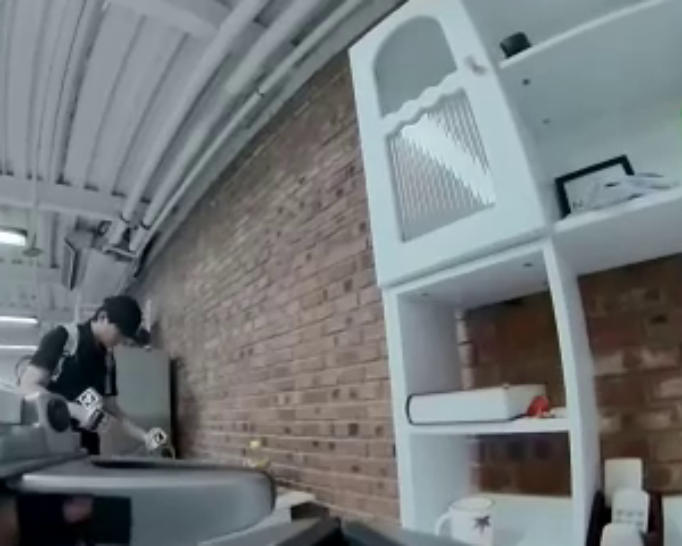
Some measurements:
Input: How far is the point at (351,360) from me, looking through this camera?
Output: 106.8 centimeters
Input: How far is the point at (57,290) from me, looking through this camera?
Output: 360.8 centimeters
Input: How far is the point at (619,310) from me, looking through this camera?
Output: 57.2 centimeters
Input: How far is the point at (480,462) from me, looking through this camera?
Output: 68.8 centimeters
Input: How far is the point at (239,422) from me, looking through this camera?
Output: 150.5 centimeters
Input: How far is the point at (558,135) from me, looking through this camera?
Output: 67.2 centimeters
